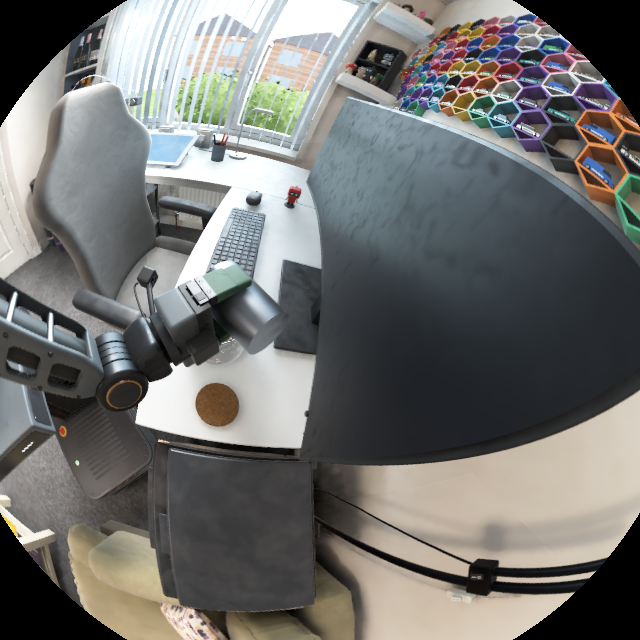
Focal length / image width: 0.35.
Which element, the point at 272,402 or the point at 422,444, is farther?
the point at 272,402

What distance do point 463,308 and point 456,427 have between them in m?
0.067

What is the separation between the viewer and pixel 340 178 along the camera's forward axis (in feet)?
1.585

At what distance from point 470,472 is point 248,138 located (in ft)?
5.904

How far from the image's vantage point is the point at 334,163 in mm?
530

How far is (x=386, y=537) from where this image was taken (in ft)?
1.178

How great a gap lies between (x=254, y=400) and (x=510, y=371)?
1.455ft

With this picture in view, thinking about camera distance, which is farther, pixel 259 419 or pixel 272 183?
pixel 272 183

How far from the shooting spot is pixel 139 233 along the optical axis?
0.680 meters

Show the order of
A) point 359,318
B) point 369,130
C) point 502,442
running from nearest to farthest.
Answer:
point 502,442 < point 359,318 < point 369,130

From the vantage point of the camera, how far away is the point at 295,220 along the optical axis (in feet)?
2.697

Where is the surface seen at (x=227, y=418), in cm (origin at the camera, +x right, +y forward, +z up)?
(-17.9, 38.3, -19.1)

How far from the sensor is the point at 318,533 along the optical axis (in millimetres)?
629

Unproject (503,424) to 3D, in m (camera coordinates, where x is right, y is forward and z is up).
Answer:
(0.076, 0.064, -0.043)

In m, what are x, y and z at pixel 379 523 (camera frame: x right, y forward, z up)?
(0.155, 0.402, -0.530)

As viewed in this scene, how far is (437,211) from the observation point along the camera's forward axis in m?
0.161

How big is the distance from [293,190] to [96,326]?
1391 millimetres

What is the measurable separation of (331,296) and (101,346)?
0.347 meters

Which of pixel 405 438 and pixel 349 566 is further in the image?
pixel 349 566

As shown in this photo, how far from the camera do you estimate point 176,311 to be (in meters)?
0.205

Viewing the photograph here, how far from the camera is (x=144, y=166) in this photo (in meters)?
0.518

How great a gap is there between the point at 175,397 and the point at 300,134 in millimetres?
1661

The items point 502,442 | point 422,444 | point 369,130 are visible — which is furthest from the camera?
point 369,130
